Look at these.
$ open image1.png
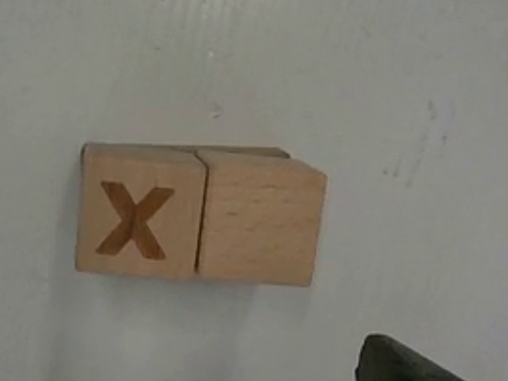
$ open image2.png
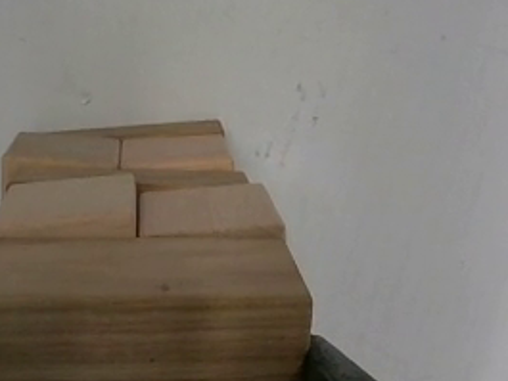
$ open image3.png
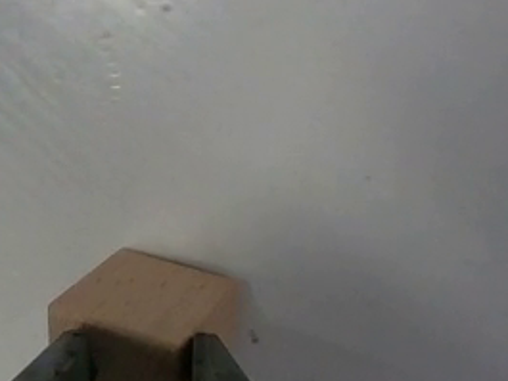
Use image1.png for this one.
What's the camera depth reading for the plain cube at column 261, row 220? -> Approx. 7.4 in.
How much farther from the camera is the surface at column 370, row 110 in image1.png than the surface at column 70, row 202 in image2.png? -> 3.1 in.
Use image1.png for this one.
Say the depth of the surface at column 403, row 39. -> Approx. 9.2 in.
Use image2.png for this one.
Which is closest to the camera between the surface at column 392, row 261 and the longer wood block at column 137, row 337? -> The longer wood block at column 137, row 337.
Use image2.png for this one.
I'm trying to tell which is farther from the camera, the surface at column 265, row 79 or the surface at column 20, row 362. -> The surface at column 265, row 79.
